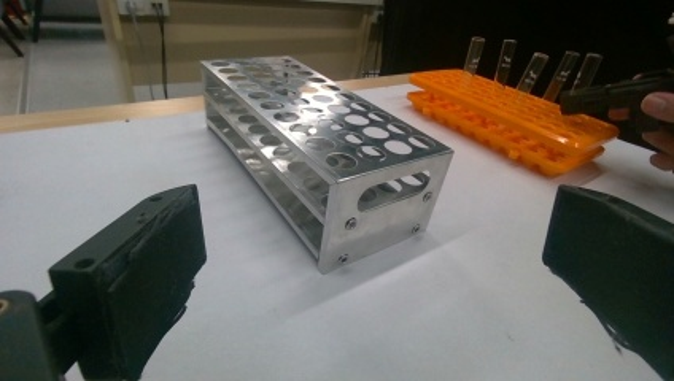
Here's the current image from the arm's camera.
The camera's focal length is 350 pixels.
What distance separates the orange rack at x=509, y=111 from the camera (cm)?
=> 41.1 cm, roughly.
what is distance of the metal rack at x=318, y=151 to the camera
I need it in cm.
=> Maybe 21.3 cm.
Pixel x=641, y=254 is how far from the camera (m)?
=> About 0.067 m from the camera.
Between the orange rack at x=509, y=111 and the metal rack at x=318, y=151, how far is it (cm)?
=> They're about 30.4 cm apart.
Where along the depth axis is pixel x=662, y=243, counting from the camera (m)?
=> 0.064 m.
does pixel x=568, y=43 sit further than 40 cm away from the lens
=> yes
